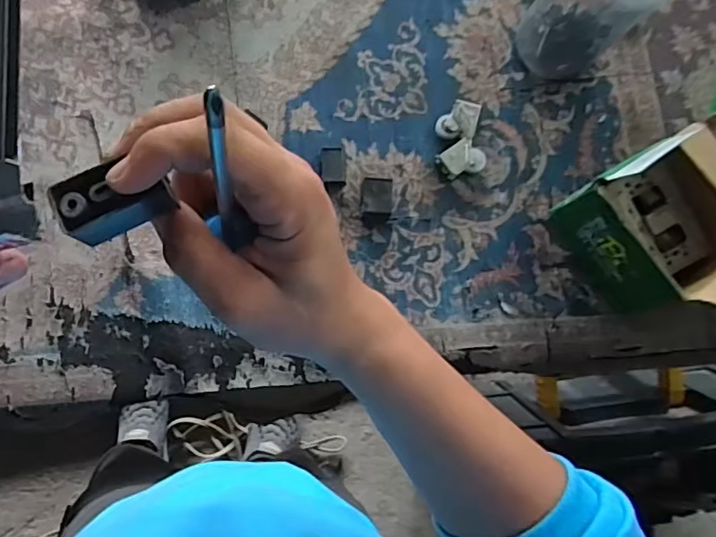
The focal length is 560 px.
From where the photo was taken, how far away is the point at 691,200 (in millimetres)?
649

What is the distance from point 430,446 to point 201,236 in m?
0.16

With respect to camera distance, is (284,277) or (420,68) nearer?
(284,277)

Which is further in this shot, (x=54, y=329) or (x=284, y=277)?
(x=54, y=329)

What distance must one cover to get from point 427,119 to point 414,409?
0.49m

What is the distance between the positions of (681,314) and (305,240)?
602 millimetres

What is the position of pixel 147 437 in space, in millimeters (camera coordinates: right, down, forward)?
(-472, 378, 1185)

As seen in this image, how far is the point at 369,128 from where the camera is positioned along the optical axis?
2.220ft

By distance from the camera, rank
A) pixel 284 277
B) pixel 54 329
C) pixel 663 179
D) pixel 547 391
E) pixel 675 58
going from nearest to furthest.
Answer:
pixel 284 277 < pixel 54 329 < pixel 663 179 < pixel 675 58 < pixel 547 391

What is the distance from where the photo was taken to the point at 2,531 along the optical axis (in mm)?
1184

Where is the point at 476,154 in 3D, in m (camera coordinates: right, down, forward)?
(0.132, -0.133, 0.678)

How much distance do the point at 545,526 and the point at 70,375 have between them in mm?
487

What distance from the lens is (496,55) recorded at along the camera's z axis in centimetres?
72.1

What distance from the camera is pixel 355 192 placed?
65.5 centimetres

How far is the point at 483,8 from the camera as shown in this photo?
0.73 m

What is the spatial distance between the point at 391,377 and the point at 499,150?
498 millimetres

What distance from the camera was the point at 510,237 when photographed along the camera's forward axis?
2.231 feet

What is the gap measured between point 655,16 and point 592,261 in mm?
337

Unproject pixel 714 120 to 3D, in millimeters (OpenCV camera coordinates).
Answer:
(394, -167, 700)

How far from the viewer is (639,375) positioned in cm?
116.2

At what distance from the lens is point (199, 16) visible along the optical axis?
2.194 ft

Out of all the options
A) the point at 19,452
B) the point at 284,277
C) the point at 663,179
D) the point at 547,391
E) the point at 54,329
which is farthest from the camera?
the point at 19,452

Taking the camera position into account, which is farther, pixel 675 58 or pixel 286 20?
pixel 675 58
